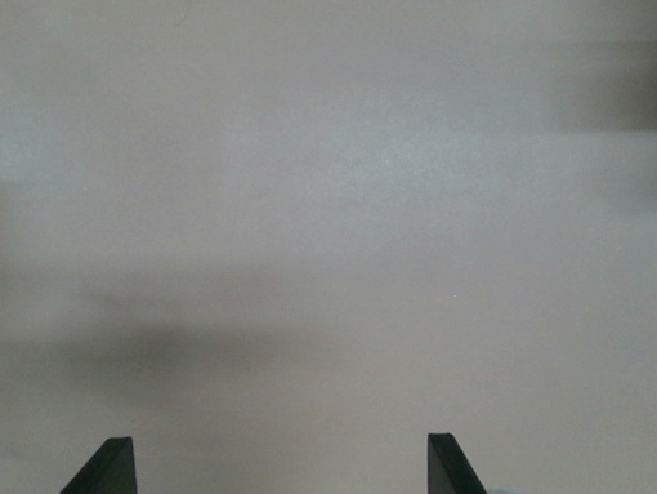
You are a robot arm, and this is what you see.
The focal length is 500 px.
distance camera to the table located at (282, 453): 62 cm
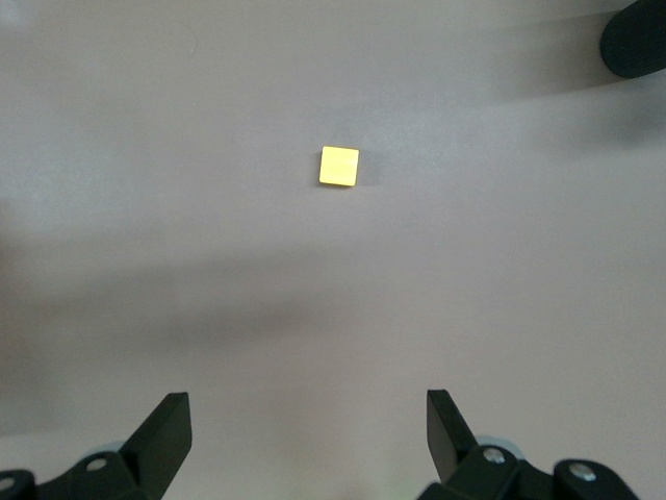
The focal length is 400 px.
distance camera to the block located at (340, 165): 56 cm
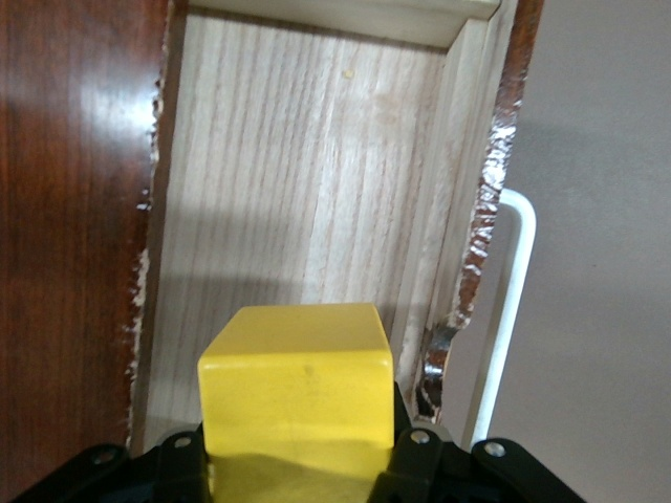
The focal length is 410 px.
distance camera to the yellow block located at (299, 381): 11 cm
